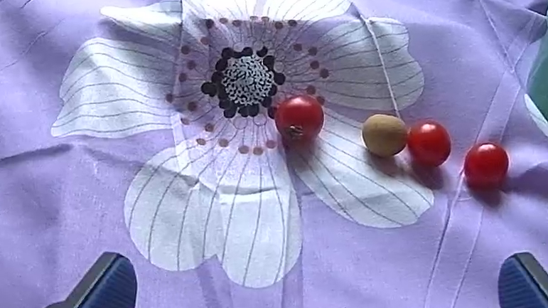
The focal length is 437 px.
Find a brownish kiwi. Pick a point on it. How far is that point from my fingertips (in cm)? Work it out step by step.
Where the fingertips would meet: at (323, 248), depth ≈ 13.1 cm
Brownish kiwi: at (384, 134), depth ≈ 25.0 cm
Ahead = object depth − fingertip depth = 25.0 − 13.1 = 11.9 cm
Right of the fingertips ≈ 3.5 cm
Down from the fingertips ≈ -3.4 cm
Straight-line distance = √(ahead² + right² + down²) = √(11.9² + 3.5² + (-3.4)²) = 12.9 cm
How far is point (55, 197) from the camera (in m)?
0.170
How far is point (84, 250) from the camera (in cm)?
15.9
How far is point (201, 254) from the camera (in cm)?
19.1
